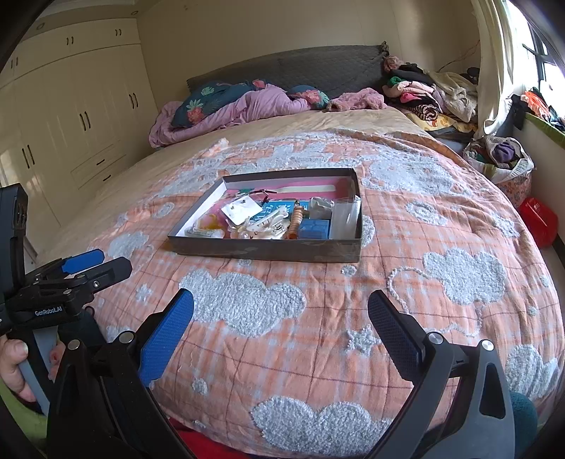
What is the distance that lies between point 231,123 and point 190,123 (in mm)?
331

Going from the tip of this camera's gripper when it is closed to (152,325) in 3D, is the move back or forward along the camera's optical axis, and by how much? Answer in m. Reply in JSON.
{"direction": "back", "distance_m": 0.055}

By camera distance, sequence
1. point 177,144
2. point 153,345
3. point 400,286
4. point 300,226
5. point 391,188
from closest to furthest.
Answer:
point 153,345 → point 400,286 → point 300,226 → point 391,188 → point 177,144

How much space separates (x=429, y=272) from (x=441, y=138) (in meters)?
1.53

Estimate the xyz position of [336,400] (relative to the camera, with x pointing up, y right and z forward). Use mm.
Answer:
(-157, 52, 151)

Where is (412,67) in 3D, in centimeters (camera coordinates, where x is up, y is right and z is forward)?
(143.2, 114.7, 121.0)

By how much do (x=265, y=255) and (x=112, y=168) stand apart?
2529 mm

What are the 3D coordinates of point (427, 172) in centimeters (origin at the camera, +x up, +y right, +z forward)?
(14.2, 35.3, 42.0)

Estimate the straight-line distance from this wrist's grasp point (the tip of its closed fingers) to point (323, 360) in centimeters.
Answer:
11.2

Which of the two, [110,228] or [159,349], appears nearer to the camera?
[159,349]

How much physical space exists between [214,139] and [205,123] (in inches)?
16.58

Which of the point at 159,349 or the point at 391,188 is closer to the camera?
the point at 159,349

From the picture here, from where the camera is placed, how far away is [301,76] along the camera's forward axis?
164.7cm

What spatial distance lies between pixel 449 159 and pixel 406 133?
23.1 centimetres

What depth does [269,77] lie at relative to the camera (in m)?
1.71

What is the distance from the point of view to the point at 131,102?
73.49 inches

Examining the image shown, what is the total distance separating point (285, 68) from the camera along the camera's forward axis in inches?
64.75

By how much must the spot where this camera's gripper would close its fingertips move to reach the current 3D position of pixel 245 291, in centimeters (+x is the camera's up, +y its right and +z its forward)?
(-4.1, -4.6, 14.0)

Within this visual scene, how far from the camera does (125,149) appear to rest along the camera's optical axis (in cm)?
195.9

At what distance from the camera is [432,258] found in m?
0.23

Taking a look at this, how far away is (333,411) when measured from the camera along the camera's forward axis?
14.5 centimetres

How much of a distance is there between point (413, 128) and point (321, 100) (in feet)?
2.75

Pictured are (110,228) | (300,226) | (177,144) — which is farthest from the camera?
(177,144)

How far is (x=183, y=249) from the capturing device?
0.33 m

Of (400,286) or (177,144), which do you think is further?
(177,144)

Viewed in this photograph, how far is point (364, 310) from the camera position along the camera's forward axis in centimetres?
21.3

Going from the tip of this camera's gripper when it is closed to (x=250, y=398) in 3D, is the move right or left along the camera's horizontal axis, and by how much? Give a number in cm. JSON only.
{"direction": "left", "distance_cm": 3.1}
